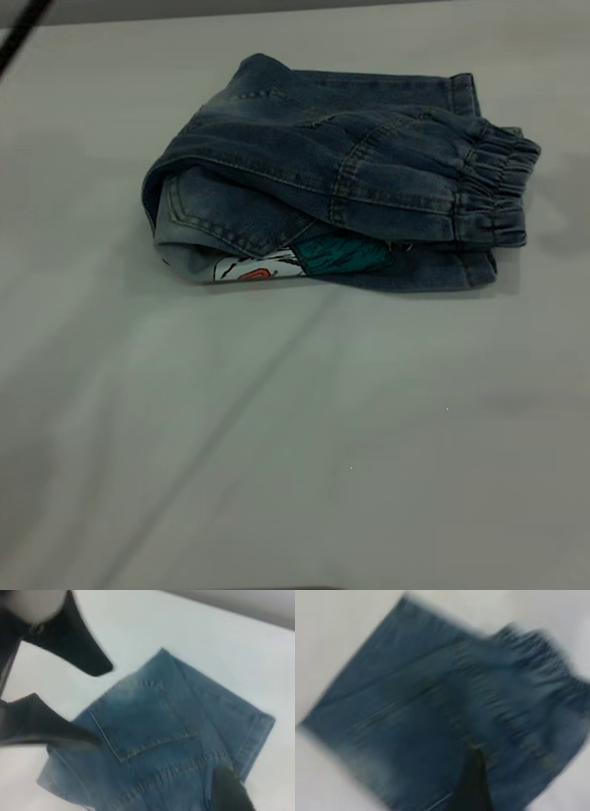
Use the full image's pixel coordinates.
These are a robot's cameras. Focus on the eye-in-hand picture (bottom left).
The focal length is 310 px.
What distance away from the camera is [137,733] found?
46.7 centimetres

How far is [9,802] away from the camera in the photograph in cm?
47.4

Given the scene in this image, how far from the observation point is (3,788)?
48.4cm

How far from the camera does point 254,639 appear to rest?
0.500 meters

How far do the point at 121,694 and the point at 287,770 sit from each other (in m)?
0.266

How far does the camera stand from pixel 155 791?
0.426 m

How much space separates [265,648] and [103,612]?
30.6 centimetres

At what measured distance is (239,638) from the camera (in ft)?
1.666

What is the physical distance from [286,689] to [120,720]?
9.98 inches

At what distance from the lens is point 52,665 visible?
22.46 inches

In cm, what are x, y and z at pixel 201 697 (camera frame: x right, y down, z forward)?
(8.4, -0.5, 47.2)

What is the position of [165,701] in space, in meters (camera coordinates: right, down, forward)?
(0.028, 0.001, 0.475)

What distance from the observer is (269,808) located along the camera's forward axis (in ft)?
1.301

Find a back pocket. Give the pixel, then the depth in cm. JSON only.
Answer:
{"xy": [143, 718], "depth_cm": 47.6}

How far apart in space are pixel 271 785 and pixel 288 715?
0.340 ft
